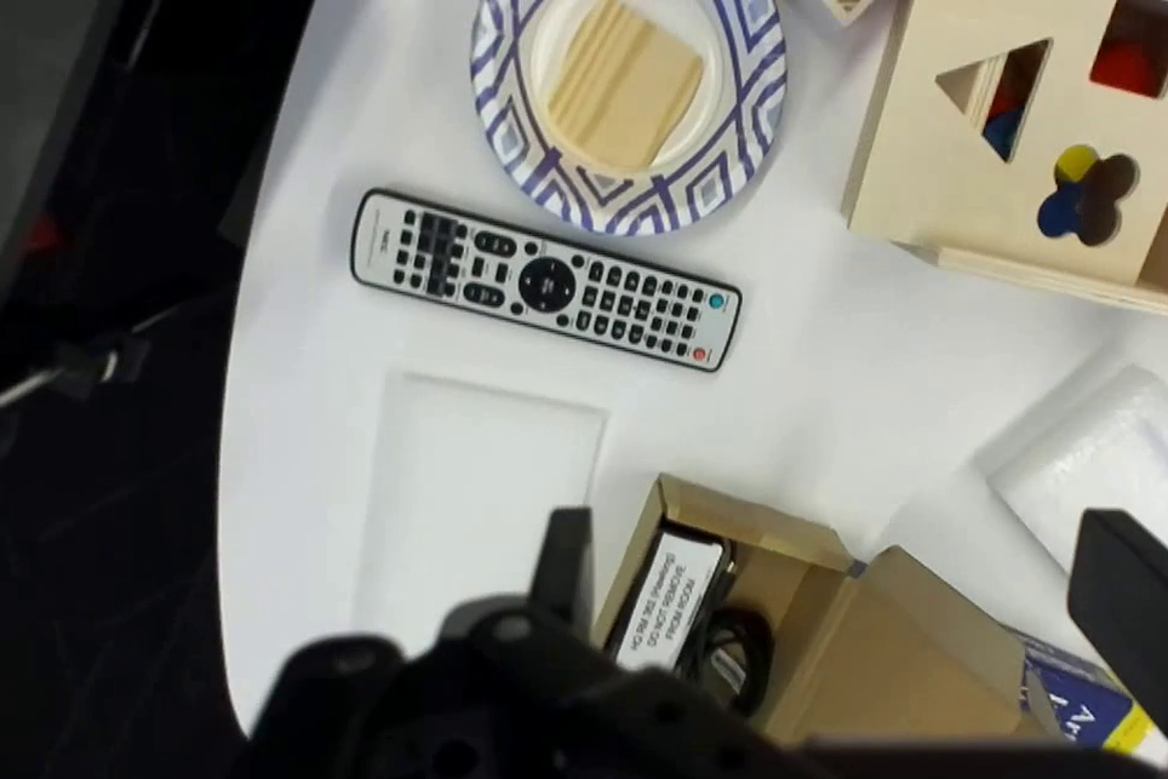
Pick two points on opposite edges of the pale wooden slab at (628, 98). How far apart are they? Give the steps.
True size ≈ 6.4 cm
Edge pixels: (565, 57), (675, 128)
Size in the image = √((675 − 565)² + (128 − 57)²) = 131 px
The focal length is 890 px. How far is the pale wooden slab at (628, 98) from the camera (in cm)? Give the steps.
Distance from the camera = focal length × true size ÷ size in the image = 890 × 6.4 ÷ 131 = 43.5 cm
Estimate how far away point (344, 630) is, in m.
0.560
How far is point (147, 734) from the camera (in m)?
1.456
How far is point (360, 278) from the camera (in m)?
0.457
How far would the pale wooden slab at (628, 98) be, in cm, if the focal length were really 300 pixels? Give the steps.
Distance from the camera = focal length × true size ÷ size in the image = 300 × 6.4 ÷ 131 = 14.7 cm
